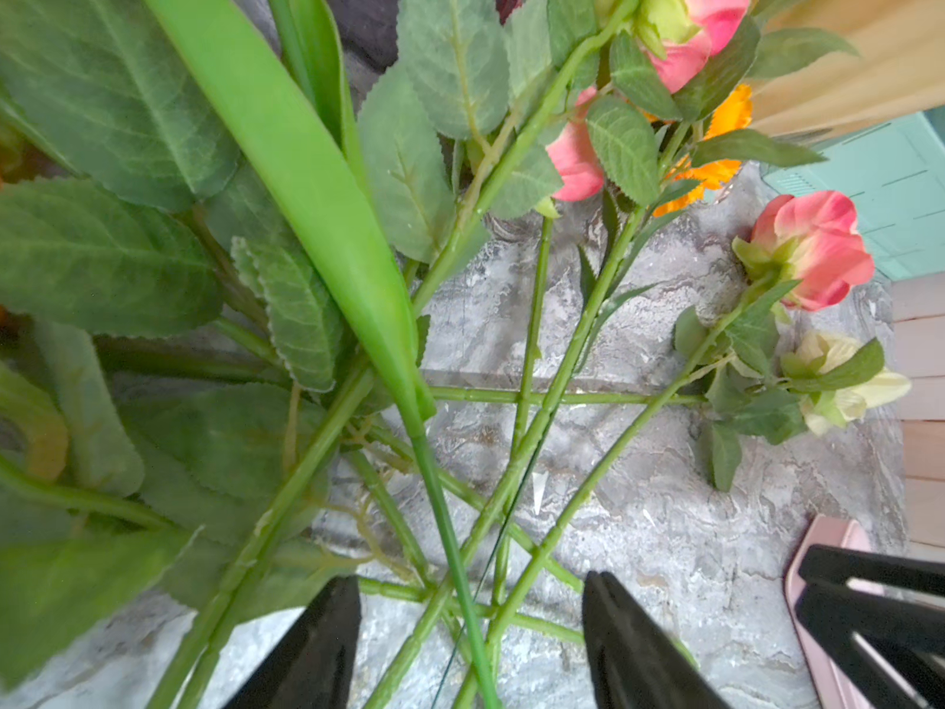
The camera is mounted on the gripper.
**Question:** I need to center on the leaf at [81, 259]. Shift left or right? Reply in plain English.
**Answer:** Left, that's it.

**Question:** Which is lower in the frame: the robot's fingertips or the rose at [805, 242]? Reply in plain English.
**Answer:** The robot's fingertips are lower in the frame.

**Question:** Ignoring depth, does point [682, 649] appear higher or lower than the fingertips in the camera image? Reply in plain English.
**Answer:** In the camera image, point [682, 649] appears lower than the fingertips.

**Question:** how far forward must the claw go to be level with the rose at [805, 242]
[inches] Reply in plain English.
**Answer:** 8.4 inches ahead.

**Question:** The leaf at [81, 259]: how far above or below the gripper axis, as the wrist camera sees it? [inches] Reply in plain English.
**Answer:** Offset is 2.7 inches up.

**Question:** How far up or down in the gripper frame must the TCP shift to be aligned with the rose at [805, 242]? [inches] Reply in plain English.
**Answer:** Target offset 1.4 inches up.

